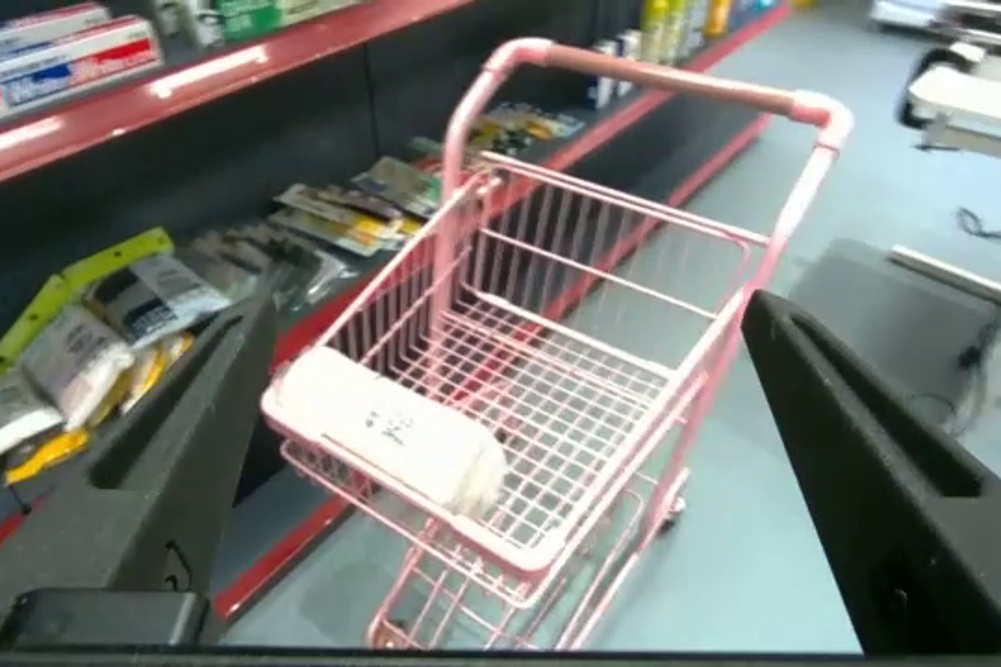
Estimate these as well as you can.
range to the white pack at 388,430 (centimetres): 52.7
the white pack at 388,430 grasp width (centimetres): 7.1
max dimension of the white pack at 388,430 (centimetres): 22.6
